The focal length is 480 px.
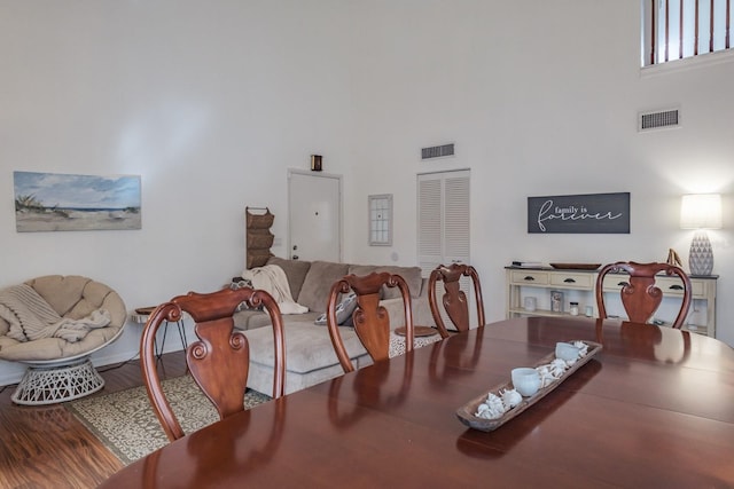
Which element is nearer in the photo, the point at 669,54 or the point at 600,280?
the point at 600,280

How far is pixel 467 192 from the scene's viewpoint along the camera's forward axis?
5902 mm

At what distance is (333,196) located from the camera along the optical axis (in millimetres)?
6840

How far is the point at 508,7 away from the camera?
5.54m

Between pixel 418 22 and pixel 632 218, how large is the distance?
12.2ft

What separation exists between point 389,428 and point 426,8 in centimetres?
631

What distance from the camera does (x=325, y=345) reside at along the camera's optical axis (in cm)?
326

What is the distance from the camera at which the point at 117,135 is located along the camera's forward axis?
466 cm

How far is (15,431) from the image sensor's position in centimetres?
303

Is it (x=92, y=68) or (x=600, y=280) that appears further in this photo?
(x=92, y=68)

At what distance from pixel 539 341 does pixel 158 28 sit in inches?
193

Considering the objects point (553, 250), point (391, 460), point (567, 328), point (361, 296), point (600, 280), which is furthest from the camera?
point (553, 250)

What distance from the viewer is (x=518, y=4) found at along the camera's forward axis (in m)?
5.45

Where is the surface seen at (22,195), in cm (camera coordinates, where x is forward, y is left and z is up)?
(409, 295, 42)

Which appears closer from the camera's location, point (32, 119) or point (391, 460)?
point (391, 460)

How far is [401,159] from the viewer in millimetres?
6559

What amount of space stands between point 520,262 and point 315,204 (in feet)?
9.25

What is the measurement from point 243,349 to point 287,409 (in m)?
0.24

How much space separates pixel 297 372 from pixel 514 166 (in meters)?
3.64

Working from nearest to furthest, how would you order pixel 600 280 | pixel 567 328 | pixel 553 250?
pixel 567 328 → pixel 600 280 → pixel 553 250

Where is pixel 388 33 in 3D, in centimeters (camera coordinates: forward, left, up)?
(667, -30, 294)

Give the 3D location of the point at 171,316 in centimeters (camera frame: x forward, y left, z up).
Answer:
(125, 51, -19)

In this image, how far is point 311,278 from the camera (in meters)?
4.99
